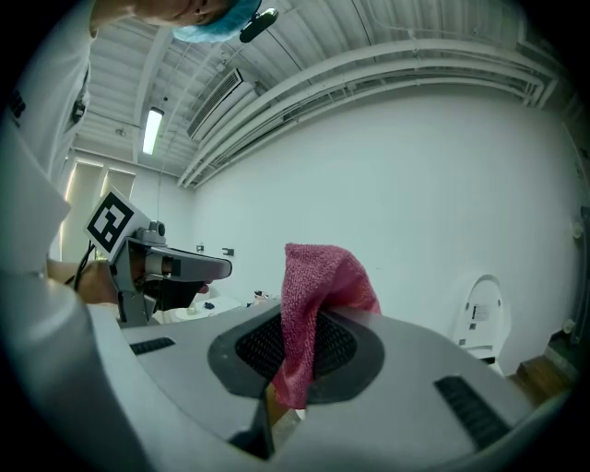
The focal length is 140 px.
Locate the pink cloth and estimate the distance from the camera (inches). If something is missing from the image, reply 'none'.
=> (319, 287), 2.4 inches
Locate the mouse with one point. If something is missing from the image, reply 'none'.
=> none
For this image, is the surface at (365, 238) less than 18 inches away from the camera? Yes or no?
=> no
